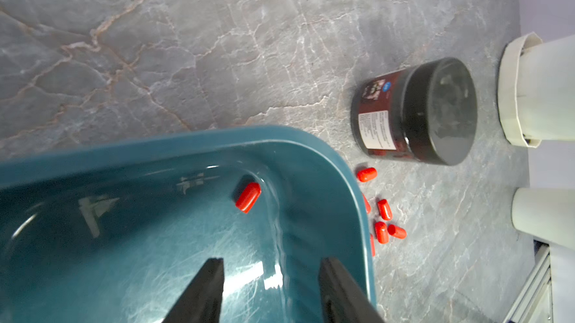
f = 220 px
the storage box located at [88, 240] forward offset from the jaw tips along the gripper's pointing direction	0.5 inches.
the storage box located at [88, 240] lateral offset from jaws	3.4 inches to the left.
